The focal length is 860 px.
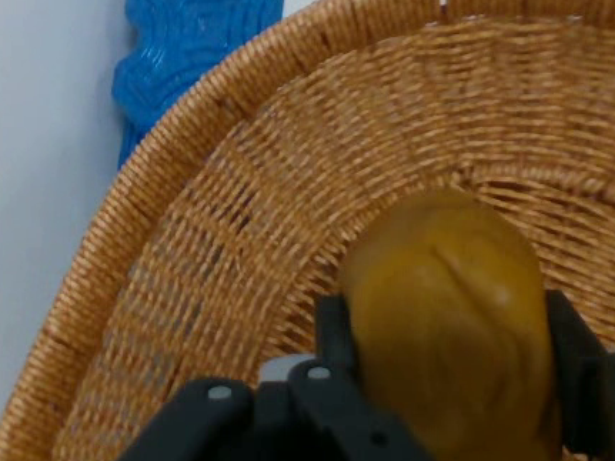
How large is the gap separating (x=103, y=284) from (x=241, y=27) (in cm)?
22.8

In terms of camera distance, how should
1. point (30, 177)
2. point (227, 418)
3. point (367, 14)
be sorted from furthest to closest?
point (30, 177), point (367, 14), point (227, 418)

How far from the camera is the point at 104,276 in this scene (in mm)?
293

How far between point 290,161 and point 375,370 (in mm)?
147

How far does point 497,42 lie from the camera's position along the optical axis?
11.22 inches

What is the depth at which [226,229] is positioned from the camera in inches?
12.07

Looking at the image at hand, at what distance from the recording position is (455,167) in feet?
1.001

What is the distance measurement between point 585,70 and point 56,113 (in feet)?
0.975

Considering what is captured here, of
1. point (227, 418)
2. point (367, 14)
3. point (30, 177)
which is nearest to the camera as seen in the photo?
point (227, 418)

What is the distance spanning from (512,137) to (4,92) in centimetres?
26.6

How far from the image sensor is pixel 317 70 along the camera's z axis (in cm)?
29.3

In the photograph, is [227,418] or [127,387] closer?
[227,418]

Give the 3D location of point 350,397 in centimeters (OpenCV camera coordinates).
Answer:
(0.7, 2.7, 13.8)

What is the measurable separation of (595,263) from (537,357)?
0.136 m

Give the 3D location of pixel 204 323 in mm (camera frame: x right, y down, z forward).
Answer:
(-37, 33, 307)

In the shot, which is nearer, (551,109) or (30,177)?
(551,109)

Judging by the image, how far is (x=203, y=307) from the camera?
0.306 meters

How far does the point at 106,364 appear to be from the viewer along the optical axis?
0.296 metres

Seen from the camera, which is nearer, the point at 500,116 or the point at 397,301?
the point at 397,301

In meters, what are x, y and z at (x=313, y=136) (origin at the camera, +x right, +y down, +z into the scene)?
(0.002, -0.033, 0.303)

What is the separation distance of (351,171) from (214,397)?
17.6 cm

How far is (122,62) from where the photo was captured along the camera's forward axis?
0.505m

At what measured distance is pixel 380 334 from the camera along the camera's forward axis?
0.553 ft
